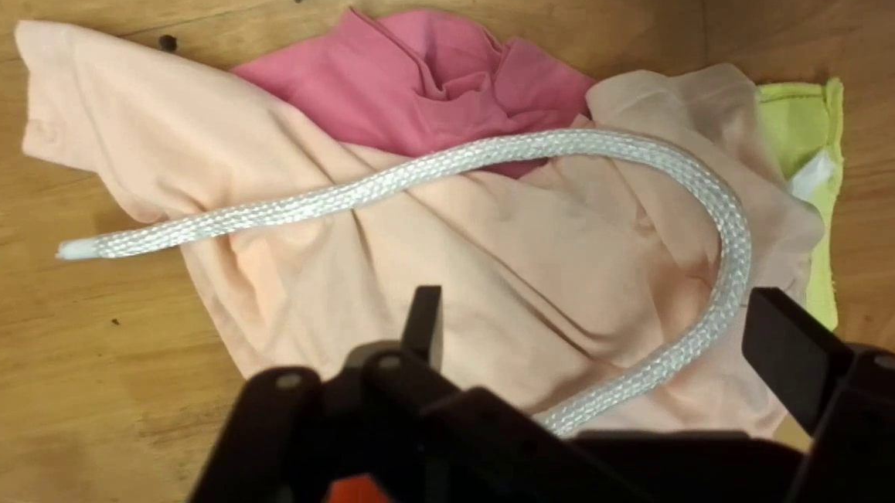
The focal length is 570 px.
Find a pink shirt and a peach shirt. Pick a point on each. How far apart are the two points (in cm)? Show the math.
Pink shirt: at (425, 93), depth ~ 28.5 cm
Peach shirt: at (533, 263), depth ~ 28.5 cm
Offset in the image plane ~ 10.1 cm
Depth offset = 28.5 - 28.5 = 0.0 cm
Distance = sqrt(offset in the image plane**2 + depth offset**2) = sqrt(10.1**2 + 0.0**2) = 10.1 cm
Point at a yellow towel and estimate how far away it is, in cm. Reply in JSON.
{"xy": [788, 124], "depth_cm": 31.8}
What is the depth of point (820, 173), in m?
0.319
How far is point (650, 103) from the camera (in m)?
0.284
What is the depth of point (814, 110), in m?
0.308
